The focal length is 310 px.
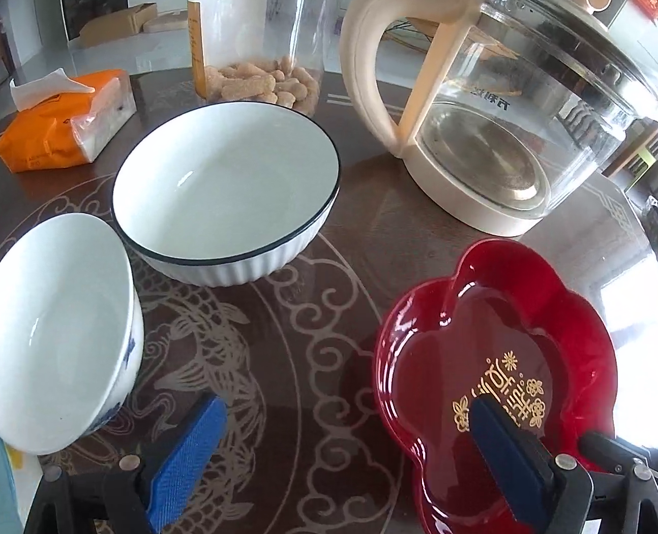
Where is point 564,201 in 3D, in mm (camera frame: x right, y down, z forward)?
(263, -85, 277)

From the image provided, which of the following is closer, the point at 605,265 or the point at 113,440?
the point at 113,440

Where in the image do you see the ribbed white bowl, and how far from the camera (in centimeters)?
[228,188], 16.9 centimeters

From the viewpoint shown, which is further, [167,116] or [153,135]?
[167,116]

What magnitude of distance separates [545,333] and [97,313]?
259 mm

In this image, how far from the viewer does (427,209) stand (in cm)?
22.3

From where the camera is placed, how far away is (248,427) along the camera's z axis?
135mm

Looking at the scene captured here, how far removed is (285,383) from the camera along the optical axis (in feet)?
0.487

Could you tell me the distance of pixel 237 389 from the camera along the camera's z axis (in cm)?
14.3

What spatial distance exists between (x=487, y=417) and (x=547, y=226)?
0.242 metres

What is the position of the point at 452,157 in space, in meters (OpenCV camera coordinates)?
(0.090, -0.084, 0.211)

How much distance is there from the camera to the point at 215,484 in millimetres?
117

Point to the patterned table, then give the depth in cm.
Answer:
(291, 315), 16.7 cm

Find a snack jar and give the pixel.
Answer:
(261, 31)

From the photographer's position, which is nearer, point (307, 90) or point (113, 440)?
point (113, 440)

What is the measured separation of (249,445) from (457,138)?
0.809 ft

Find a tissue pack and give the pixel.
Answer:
(67, 120)

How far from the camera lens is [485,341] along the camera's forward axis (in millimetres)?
163

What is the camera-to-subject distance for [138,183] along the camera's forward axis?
13.3 centimetres

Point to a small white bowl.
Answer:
(57, 336)

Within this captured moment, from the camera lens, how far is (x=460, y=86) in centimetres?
17.8

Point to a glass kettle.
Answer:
[495, 112]

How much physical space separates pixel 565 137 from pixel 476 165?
0.243 feet
